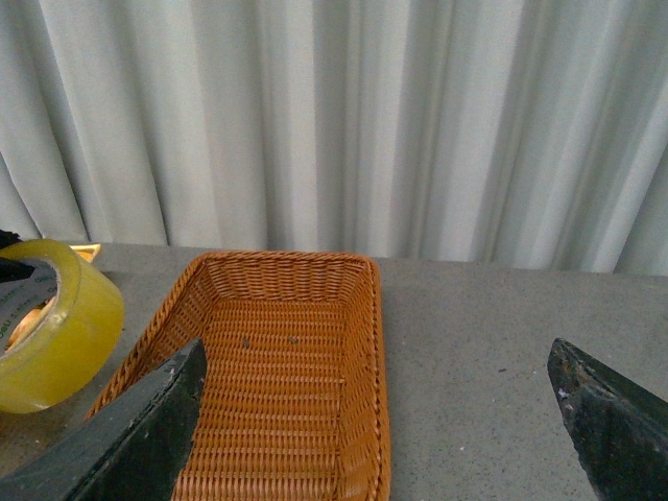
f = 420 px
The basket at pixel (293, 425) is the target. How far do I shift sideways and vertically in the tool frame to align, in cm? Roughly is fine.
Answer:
left: 5, down: 27
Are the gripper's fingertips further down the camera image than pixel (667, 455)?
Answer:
no
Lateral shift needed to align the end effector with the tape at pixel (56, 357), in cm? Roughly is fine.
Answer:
left: 18
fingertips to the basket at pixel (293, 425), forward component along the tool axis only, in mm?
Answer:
185
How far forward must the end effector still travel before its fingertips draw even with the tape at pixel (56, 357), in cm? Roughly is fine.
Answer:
11
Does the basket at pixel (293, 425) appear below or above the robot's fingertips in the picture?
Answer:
below
